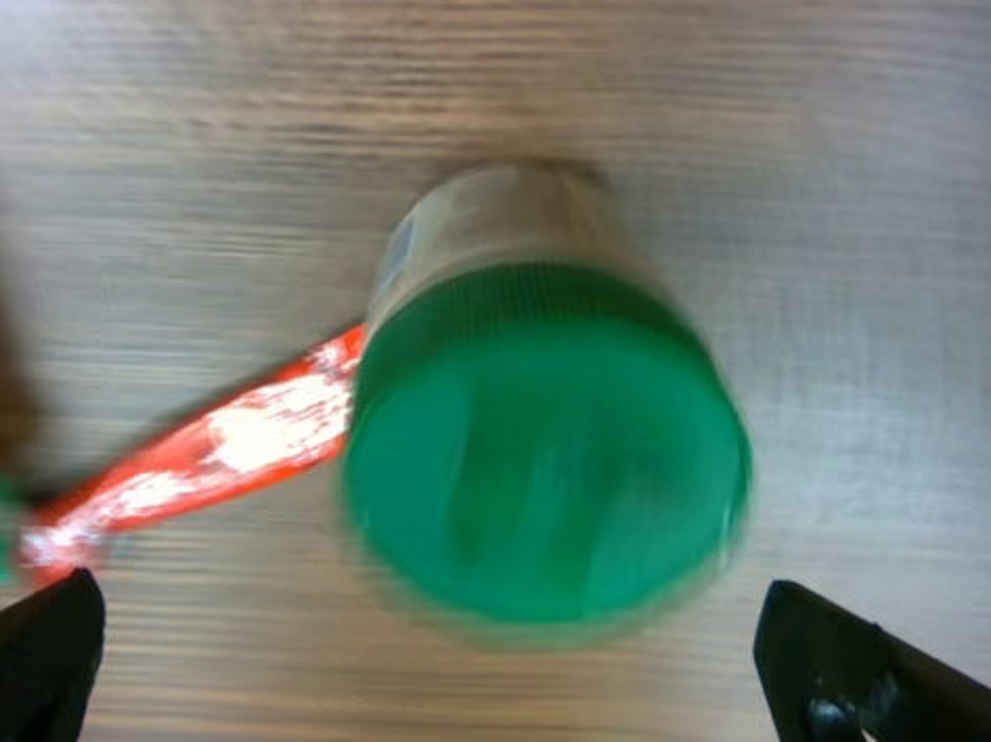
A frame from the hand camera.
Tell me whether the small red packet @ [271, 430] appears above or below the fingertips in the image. Above.
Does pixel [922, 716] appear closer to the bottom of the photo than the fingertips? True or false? True.
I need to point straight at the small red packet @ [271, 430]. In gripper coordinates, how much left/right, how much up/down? 4.8 centimeters to the left, then 3.3 centimeters down.
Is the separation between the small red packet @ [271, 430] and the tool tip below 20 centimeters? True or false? True.
